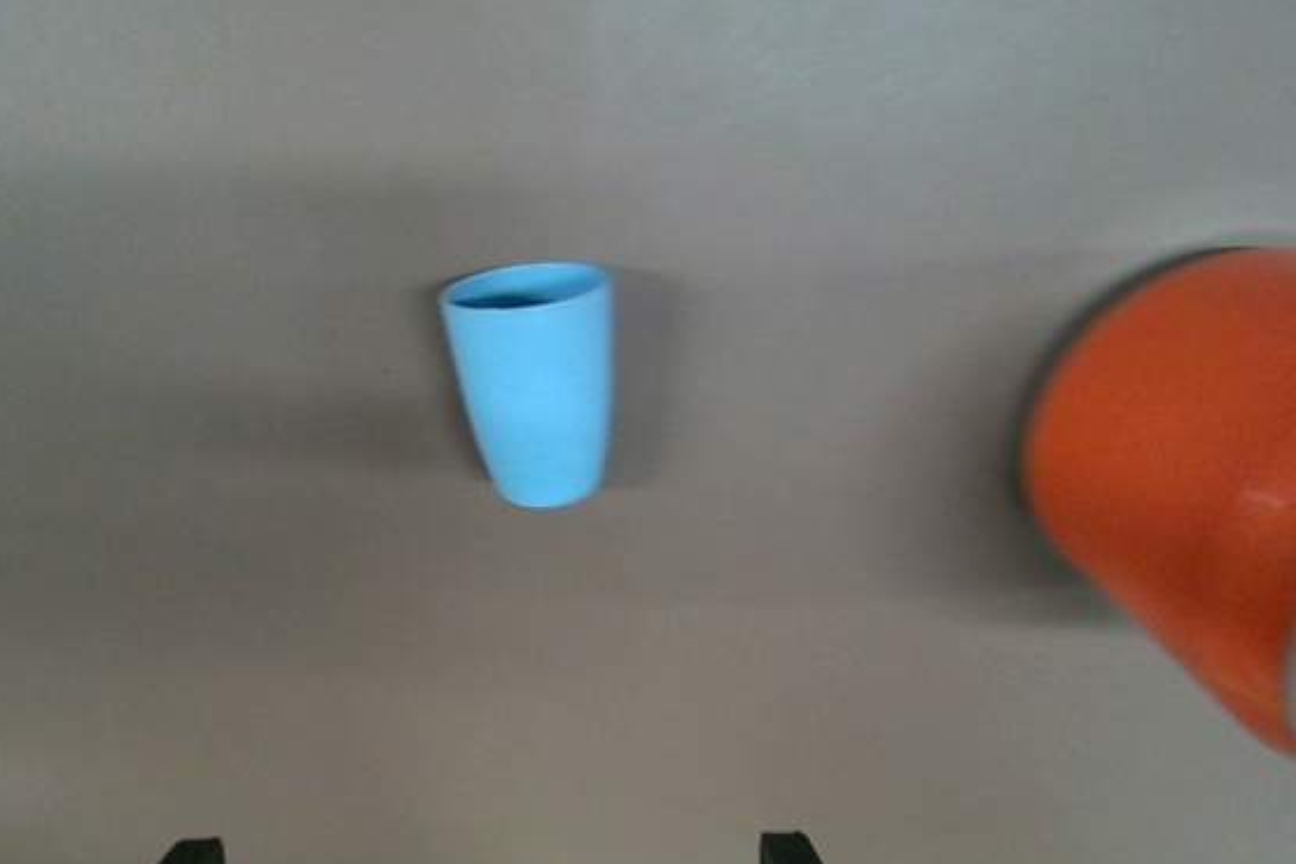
What's the physical length of the cup located at (x=533, y=384), in centimetres? Round it.
=> 12 centimeters
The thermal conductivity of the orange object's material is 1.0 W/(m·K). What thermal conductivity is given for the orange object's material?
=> 1.0 W/(m·K)
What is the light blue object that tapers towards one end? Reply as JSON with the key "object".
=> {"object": "cup"}
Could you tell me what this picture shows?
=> A light blue cup lies on a plain greyish surface, with a larger rounded orange object partly in view at the right and two dark tips at the bottom edge.
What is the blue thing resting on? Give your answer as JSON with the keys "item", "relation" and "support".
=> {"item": "blue cup", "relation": "on", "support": "plain greyish surface"}
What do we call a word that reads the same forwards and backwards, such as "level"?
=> It is called a palindrome.
